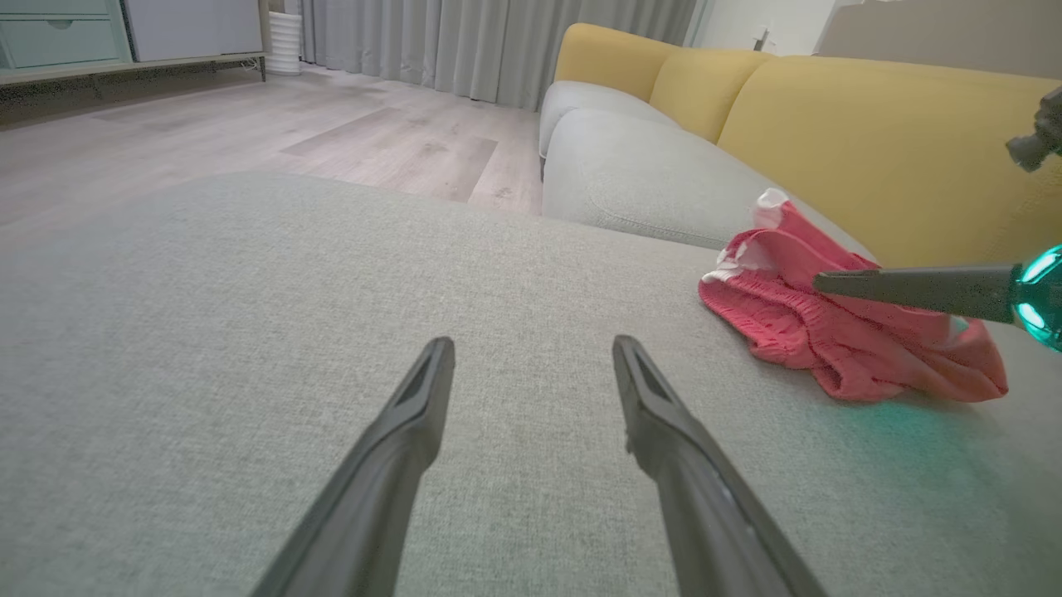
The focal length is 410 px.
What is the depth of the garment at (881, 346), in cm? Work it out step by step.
Real size ≈ 17.5 cm
Opposite edges: (726, 247), (965, 401)
Size in pixels = √((965 − 726)² + (401 − 247)²) = 284 px
Distance = focal length × real size ÷ size in pixels = 410 × 17.5 ÷ 284 = 25.3 cm
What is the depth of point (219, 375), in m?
0.18
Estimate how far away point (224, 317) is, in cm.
21.1
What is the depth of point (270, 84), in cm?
235.3
